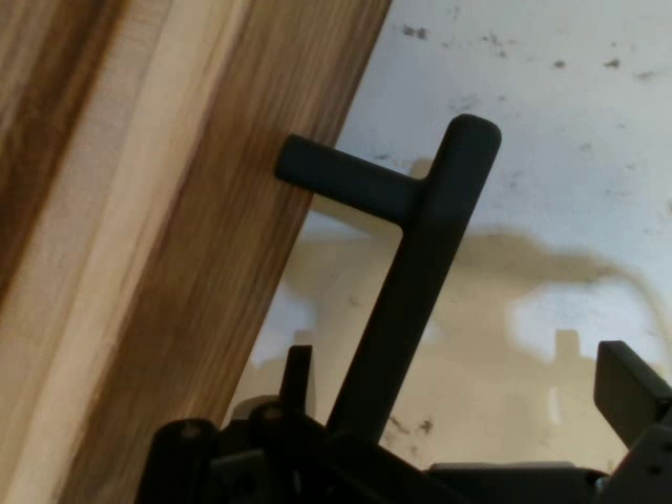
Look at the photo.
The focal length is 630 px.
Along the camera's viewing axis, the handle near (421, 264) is one hundred seventy millimetres out.
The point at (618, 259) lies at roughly two hundred twenty-six millimetres from the camera.
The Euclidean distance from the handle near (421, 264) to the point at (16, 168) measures ninety-eight millimetres.
